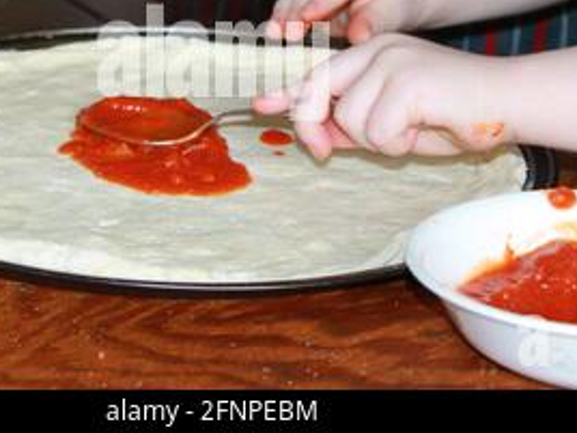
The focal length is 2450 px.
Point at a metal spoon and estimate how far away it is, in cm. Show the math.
Pixel: (166, 141)
Edge pixels: (82, 126), (252, 117)
Size in pixels = sqrt((252 - 82)**2 + (126 - 117)**2) = 170 px
True size ~ 8.4 cm
Distance from the camera = focal length * true size / size in pixels = 2450 * 8.4 / 170 = 121.1 cm
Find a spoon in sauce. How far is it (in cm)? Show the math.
Pixel: (153, 121)
Edge pixels: (78, 119), (248, 119)
Size in pixels = 248 - 78 = 170 px
True size ~ 8.6 cm
Distance from the camera = focal length * true size / size in pixels = 2450 * 8.6 / 170 = 123.9 cm
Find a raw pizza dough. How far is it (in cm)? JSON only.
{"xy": [89, 225], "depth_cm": 113.5}
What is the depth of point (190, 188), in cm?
118.1
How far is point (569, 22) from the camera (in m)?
1.600
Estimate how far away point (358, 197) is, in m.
1.189
